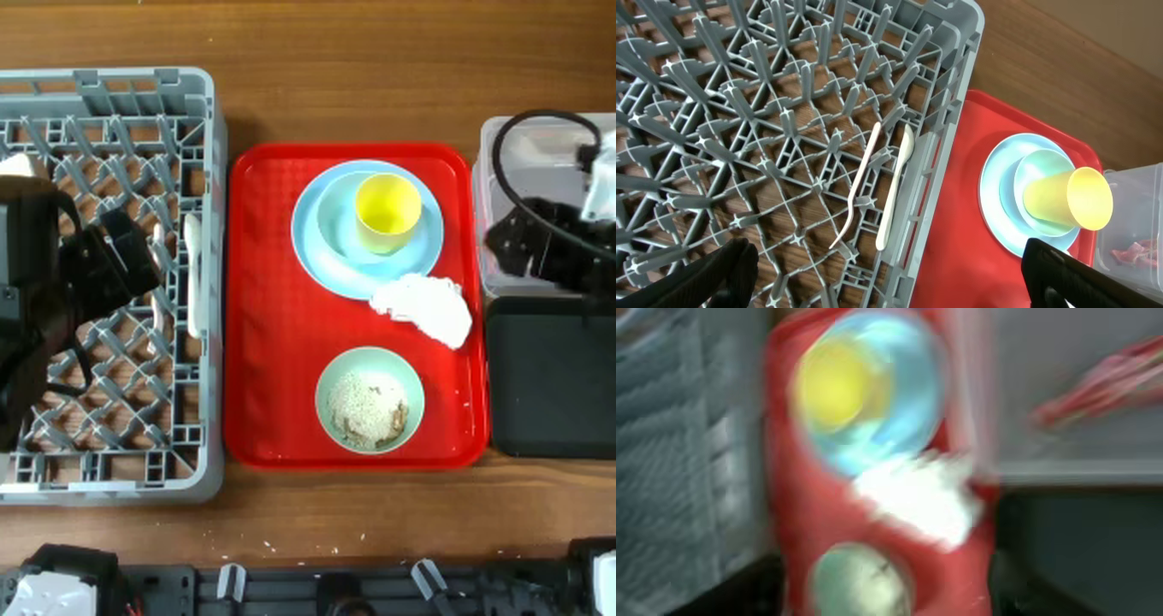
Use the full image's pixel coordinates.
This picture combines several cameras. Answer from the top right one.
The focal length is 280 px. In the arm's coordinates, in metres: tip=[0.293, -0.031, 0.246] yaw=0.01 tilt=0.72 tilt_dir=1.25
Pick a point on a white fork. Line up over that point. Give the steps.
White fork: pixel (856, 183)
Spot straight below the gripper: (831, 225)
Error right in the picture ≈ 0.024 m
Error up in the picture ≈ 0.050 m
Picture right, in the arm's axes = (cos(yaw), sin(yaw)) = (cos(0.01), sin(0.01)) = (1.000, 0.010)
Picture up, in the arm's axes = (-sin(yaw), cos(yaw)) = (-0.010, 1.000)
Move = error right × picture right + error up × picture up = 0.024 × (1.000, 0.010) + 0.050 × (-0.010, 1.000) = (0.024, 0.050) m
Target = tip + move = (0.293, -0.031) + (0.024, 0.050) = (0.317, 0.019) m
Distance to move = √(0.024² + 0.050²) = 0.055 m
Lined up before moving (within 0.02 m)? 0.055 ≥ 0.02, so no
